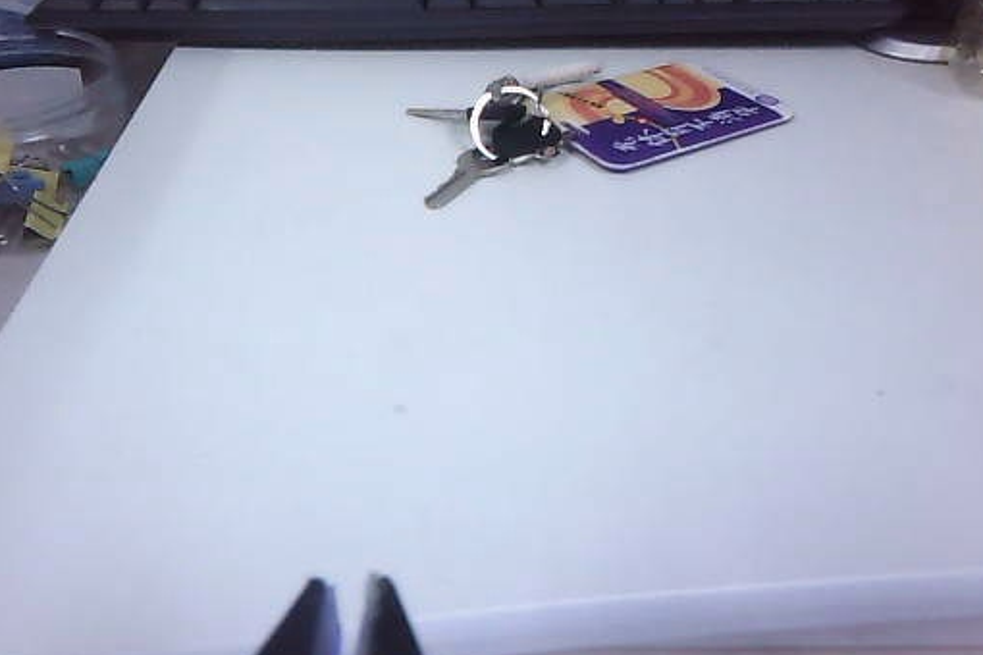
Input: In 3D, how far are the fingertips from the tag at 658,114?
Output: It's 12.8 inches.
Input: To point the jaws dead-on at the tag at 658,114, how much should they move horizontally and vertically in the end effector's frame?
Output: Move the gripper 4.0 inches right and 2.1 inches down.
